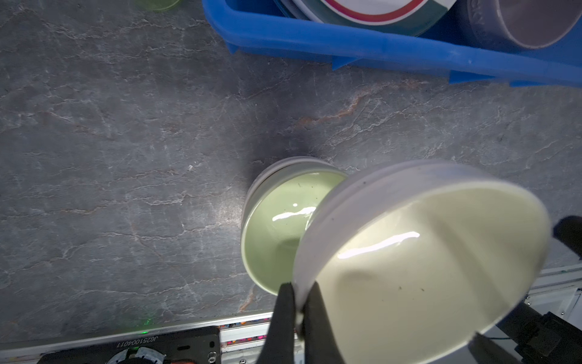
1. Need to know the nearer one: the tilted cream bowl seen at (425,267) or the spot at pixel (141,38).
The tilted cream bowl seen at (425,267) sits closer.
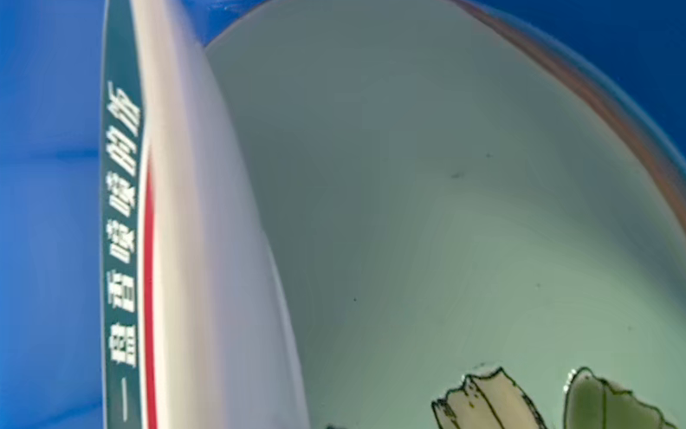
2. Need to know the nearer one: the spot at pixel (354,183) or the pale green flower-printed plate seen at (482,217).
The pale green flower-printed plate seen at (482,217) sits closer.
